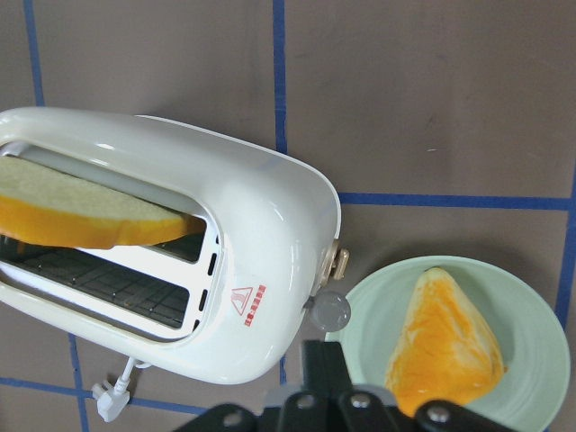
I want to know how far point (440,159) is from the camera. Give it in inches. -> 13.5 inches
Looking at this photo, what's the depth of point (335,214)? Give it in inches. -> 13.5 inches
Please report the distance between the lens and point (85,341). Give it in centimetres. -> 46.8 centimetres
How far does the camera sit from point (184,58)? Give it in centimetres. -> 37.1 centimetres
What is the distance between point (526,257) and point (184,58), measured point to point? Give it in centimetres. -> 34.0 centimetres
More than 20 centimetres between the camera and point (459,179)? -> yes
